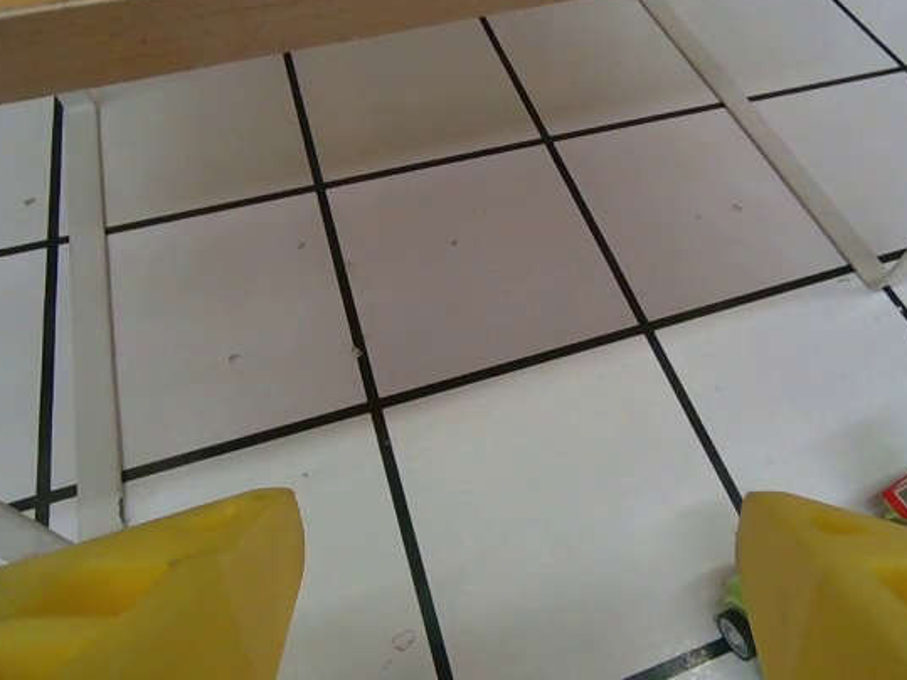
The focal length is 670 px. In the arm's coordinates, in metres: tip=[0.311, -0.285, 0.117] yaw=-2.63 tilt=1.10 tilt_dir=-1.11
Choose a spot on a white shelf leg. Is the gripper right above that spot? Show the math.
White shelf leg: pixel (100, 504)
Going straight down, the gripper lands at: (481, 640)
Offset right in the picture ≈ -0.113 m
Offset up in the picture ≈ 0.034 m
Picture right, in the arm's axes = (cos(yaw), sin(yaw)) = (cos(-2.63), sin(-2.63)) = (-0.872, -0.490)
Picture up, in the arm's axes = (-sin(yaw), cos(yaw)) = (0.490, -0.872)
Move = offset right × picture right + offset up × picture up = -0.113 × (-0.872, -0.490) + 0.034 × (0.490, -0.872) = (0.115, 0.026) m
Goal = tip + move = (0.311, -0.285) + (0.115, 0.026) = (0.426, -0.259) m
Length of the move = √(0.115² + 0.026²) = 0.118 m
Lined up (within 0.02 m)? 0.118 ≥ 0.02, so no
